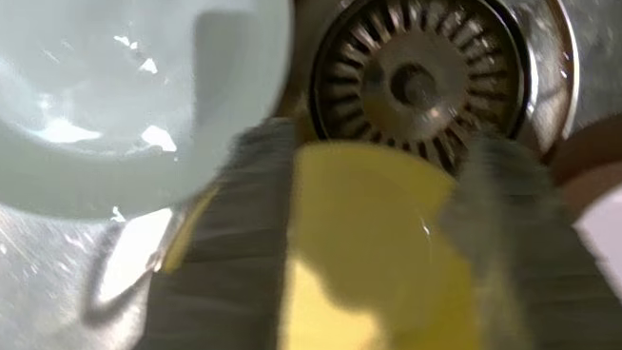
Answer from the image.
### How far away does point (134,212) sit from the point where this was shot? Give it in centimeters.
21.9 cm from the camera.

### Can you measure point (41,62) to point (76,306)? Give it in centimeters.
Somewhere around 9.6 cm.

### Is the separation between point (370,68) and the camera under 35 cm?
Yes

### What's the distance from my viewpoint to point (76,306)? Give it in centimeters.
I'd say 24.6 cm.

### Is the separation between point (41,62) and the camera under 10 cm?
No

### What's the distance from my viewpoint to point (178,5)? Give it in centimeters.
I'd say 21.9 cm.

